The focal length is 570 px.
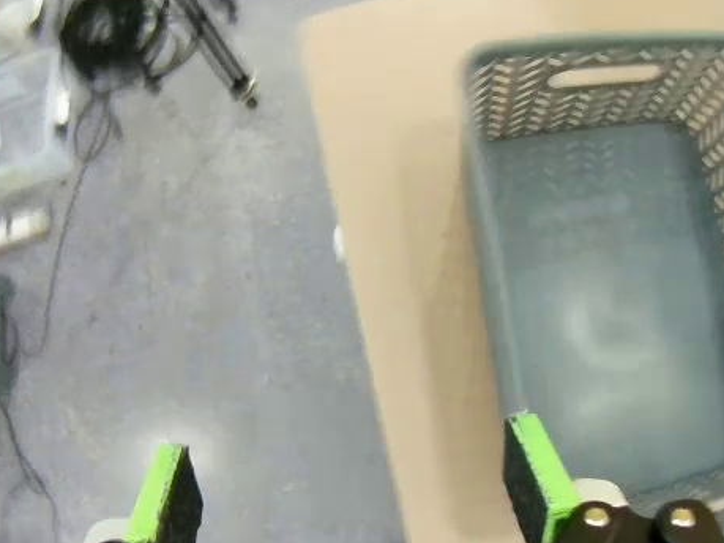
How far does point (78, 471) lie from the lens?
51.07 inches

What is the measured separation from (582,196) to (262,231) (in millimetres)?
1034

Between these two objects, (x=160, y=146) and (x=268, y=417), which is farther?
(x=160, y=146)

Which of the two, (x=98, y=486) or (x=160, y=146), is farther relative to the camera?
(x=160, y=146)

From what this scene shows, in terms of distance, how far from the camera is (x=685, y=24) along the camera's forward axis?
43.9 cm

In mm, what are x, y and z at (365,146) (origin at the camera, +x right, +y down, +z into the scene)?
(3, -99, 443)

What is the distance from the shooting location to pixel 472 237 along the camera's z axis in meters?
0.416

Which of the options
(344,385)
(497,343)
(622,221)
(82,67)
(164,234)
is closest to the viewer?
(497,343)

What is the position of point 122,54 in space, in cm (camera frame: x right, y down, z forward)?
(-70.3, -63.6, 149.2)

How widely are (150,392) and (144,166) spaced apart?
59.2 centimetres

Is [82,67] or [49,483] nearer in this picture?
[49,483]

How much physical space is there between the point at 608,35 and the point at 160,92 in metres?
1.415

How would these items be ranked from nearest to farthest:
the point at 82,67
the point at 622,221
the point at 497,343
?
the point at 497,343, the point at 622,221, the point at 82,67

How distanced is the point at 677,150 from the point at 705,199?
1.83 inches

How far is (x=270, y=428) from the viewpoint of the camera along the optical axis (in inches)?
49.96

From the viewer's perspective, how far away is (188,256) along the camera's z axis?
4.501 ft

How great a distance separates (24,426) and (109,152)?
799mm

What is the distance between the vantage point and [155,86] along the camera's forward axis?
56.60 inches

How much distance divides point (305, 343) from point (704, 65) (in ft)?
3.541

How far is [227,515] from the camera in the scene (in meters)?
1.238

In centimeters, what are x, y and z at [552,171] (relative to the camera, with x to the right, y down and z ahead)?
(14.7, -7.7, 41.9)

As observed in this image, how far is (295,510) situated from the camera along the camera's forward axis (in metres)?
1.226

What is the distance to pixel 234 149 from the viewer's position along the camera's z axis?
141.3 cm
